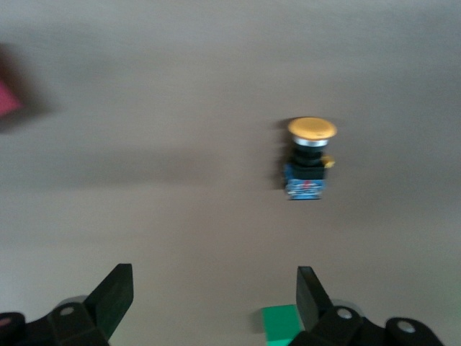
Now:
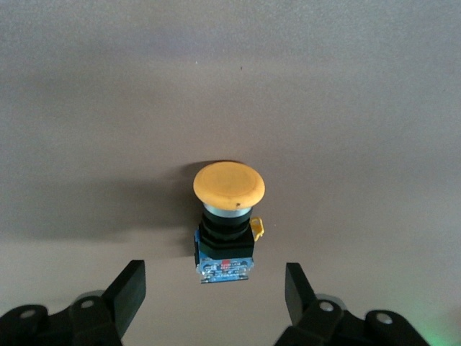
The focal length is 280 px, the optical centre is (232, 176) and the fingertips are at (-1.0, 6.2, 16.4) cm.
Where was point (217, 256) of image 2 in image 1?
[302, 177]
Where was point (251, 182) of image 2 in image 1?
[326, 125]
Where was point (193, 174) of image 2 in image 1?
[286, 122]
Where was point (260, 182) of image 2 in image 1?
[332, 125]
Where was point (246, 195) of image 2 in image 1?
[325, 131]
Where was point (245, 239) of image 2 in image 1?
[321, 164]
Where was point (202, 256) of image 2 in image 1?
[290, 178]
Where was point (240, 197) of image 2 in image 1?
[320, 131]
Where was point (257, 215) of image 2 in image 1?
[329, 152]
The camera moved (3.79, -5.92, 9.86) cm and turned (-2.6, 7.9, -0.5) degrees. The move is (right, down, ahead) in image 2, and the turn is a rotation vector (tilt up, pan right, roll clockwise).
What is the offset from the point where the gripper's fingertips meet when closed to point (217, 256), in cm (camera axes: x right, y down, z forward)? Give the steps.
In image 1: (302, 177)
Lens distortion: small
Without the rotation = (302, 177) rotated by (2.6, -7.9, 0.5) degrees = (262, 165)
Parallax in y = 165 - 256 = -91 px
Pixels from centre = 165 - 176 = -11 px
Depth = (focal length * move down - pixels from centre * move ahead) / parallax = (280 * (-5.92) - (-11) * 9.86) / (-91) = (-1657.6 - (-108.46)) / (-91) = -1549.14 / (-91) = 17.0 cm
Right of the camera = (x - centre x) * depth / focal length = (217 - 232) * 17.0 / 280 = -0.9 cm
Down from the camera = (y - centre y) * depth / focal length = (256 - 176) * 17.0 / 280 = 4.9 cm
Offset = (right, down, depth) - fingertips = (-0.9, 4.9, 17.0) - (-1.0, 6.2, 16.4) = (0.1, -1.3, 0.6) cm
Between the fingers? maybe
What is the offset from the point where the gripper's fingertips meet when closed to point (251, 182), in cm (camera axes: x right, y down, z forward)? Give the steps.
In image 1: (326, 125)
Lens distortion: small
Without the rotation = (326, 125) rotated by (2.6, -7.9, 0.5) degrees = (286, 114)
Parallax in y = 114 - 182 = -68 px
Pixels from centre = 114 - 176 = -62 px
Depth = (focal length * move down - pixels from centre * move ahead) / parallax = (280 * (-5.92) - (-62) * 9.86) / (-68) = (-1657.6 - (-611.32)) / (-68) = -1046.28 / (-68) = 15.4 cm
Right of the camera = (x - centre x) * depth / focal length = (251 - 232) * 15.4 / 280 = 1.0 cm
Down from the camera = (y - centre y) * depth / focal length = (182 - 176) * 15.4 / 280 = 0.3 cm
Offset = (right, down, depth) - fingertips = (1.0, 0.3, 15.4) - (-1.0, 6.2, 16.4) = (2.0, -5.9, -1.0) cm
Between the fingers? no
